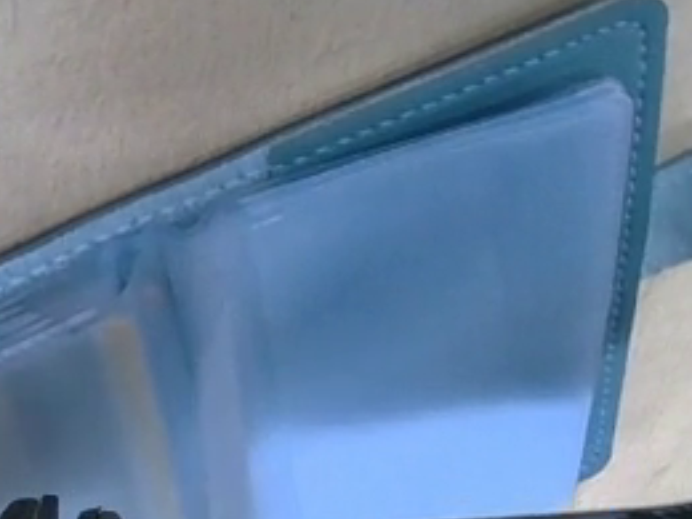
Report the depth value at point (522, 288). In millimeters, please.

That's 182 millimeters.

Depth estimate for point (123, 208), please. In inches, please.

Close to 5.5 inches.

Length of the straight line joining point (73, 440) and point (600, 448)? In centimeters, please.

10.9 centimeters or so.

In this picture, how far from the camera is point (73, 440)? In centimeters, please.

Depth: 15.4 centimeters.

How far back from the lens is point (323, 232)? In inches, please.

6.1 inches from the camera.

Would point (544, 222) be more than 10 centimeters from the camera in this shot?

Yes

